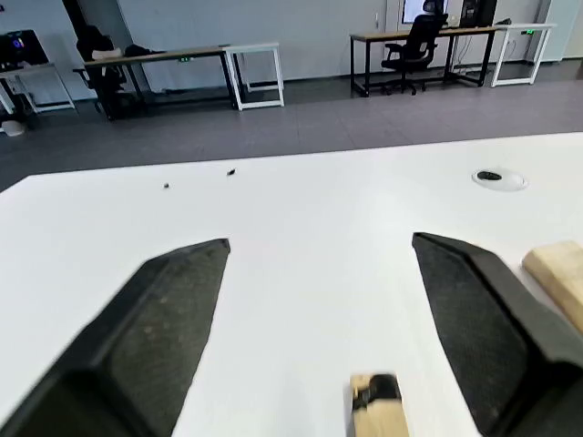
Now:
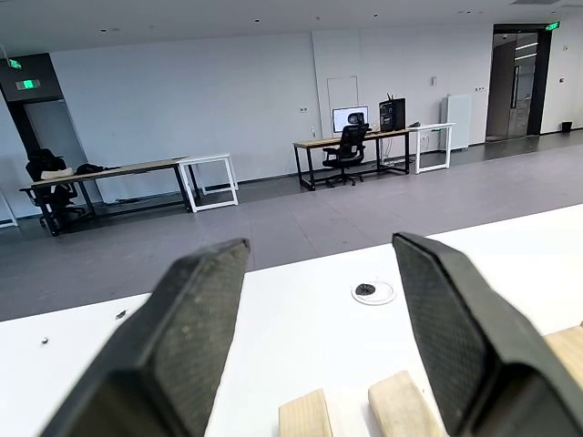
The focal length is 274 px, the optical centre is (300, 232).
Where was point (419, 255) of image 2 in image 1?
on the gripper
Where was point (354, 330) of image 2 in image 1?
[480, 208]
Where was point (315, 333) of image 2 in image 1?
[437, 207]
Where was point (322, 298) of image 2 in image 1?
[436, 180]
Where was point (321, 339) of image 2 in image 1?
[445, 212]
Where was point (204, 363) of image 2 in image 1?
on the gripper
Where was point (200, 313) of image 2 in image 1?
on the gripper
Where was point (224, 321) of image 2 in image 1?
on the gripper
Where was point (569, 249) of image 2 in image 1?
out of view
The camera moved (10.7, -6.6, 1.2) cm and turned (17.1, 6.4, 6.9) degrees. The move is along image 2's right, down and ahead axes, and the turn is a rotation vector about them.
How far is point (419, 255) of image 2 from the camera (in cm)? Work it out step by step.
In image 1: it moves with the camera, so can't triangulate
Depth by eye ≈ 7.7 cm
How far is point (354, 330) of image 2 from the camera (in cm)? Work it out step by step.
In image 1: (480, 208)
Lens distortion: small
Corrected for the turn = (480, 208) rotated by (-17.1, -6.4, -6.9) degrees = (441, 271)
Parallax in x = 441 - 354 = 87 px
Pixels from centre = 441 - 300 = 141 px
Depth = (focal length × move right - pixels from centre × move ahead) / parallax = (274 × 10.7 - 141 × 1.2) / 87 = (2931.8 - 169.2) / 87 = 2762.6 / 87 = 31.8 cm
